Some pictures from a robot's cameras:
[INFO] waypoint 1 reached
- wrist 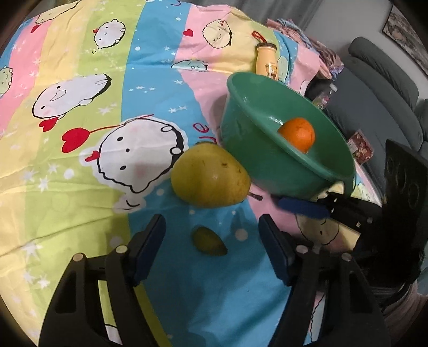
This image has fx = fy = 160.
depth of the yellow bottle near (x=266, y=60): 15 inches
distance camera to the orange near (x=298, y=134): 7 inches
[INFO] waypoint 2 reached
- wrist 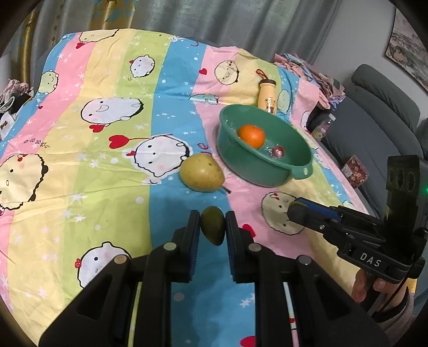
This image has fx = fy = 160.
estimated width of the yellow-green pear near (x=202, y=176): 2 inches
